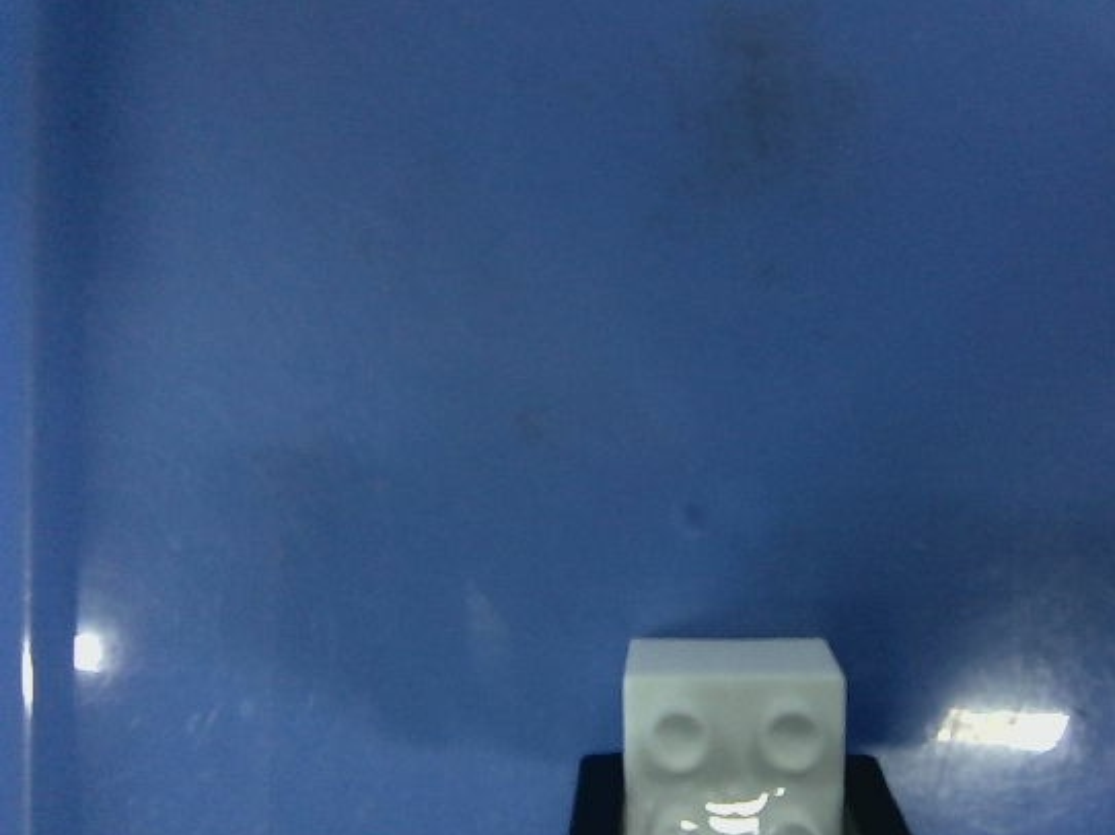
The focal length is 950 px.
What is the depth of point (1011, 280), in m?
0.145
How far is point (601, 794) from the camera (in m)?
0.142
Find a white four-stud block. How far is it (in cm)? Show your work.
Pixel: (733, 766)
Opposite edges: (624, 763), (842, 763)
Span in pixels = 842 - 624 = 218 px
Real span: about 3.1 cm
Depth = focal length * real span / span in pixels = 950 * 3.1 / 218 = 13.5 cm
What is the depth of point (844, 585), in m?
0.153
